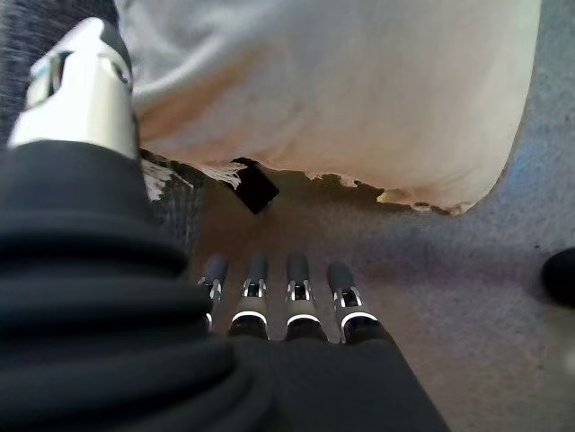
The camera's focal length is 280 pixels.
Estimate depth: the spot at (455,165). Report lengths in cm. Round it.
25 cm
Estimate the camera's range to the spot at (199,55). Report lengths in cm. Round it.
13 cm
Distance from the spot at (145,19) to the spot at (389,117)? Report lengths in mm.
159 mm
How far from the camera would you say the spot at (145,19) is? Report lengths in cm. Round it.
13 cm
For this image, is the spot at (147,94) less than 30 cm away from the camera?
yes
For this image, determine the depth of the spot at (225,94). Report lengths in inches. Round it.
6 in
